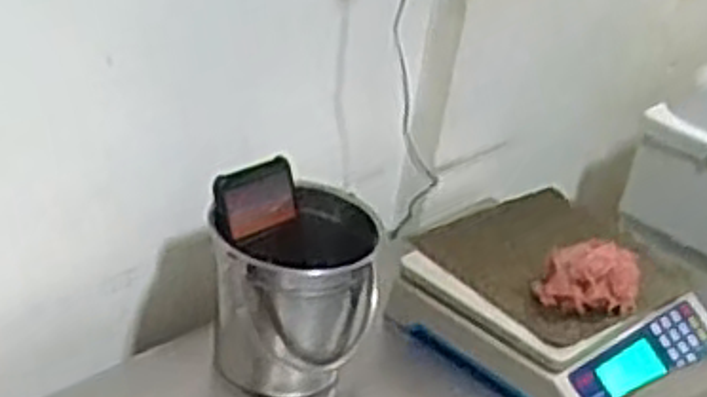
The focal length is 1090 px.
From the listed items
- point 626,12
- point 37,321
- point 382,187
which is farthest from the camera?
point 626,12

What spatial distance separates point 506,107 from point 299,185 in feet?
1.115

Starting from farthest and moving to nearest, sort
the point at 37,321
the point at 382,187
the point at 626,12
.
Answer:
the point at 626,12 → the point at 382,187 → the point at 37,321

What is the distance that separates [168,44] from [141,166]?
100 mm

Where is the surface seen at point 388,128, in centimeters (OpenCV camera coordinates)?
(3.3, -6.7, 105.4)

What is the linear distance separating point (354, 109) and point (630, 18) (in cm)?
40.8

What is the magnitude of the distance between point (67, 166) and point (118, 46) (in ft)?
0.329

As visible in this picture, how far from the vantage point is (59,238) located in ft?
2.780

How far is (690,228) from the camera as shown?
125.0cm

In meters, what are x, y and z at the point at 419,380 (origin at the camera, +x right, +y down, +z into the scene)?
(0.057, 0.159, 0.947)

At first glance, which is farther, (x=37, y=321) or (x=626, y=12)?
(x=626, y=12)

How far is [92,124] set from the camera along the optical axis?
84.3cm

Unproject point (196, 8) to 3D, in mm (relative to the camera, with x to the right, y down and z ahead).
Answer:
(-123, -148, 861)

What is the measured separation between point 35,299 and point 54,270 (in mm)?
27

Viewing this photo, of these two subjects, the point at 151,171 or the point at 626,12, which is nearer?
the point at 151,171

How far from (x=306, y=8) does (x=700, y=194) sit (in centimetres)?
55.4

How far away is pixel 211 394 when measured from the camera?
35.22 inches

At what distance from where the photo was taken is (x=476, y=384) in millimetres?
934

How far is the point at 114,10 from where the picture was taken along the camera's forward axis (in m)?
0.824

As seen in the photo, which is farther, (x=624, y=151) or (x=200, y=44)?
(x=624, y=151)

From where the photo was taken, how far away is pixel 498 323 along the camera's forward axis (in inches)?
34.78

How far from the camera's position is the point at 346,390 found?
936mm

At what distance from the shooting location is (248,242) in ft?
2.773
